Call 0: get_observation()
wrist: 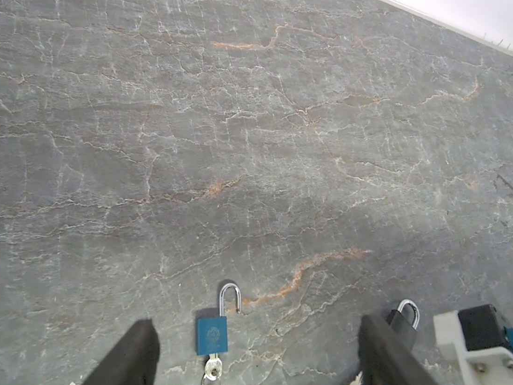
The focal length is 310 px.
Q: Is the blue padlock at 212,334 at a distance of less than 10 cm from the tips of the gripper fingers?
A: no
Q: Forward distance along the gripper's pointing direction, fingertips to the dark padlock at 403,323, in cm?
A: 15.0
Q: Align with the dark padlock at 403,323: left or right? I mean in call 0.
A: right
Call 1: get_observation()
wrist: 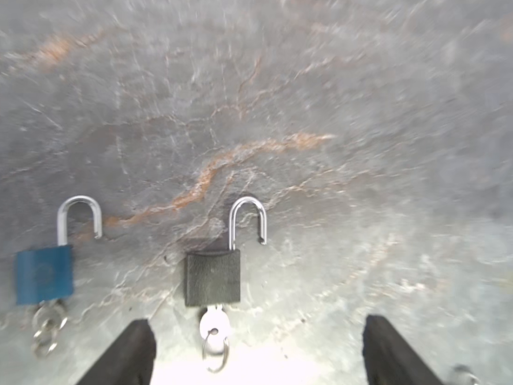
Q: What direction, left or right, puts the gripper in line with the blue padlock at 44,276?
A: left
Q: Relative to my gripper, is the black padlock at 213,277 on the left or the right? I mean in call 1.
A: left
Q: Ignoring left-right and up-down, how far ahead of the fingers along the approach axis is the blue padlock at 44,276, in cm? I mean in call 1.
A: 5.8
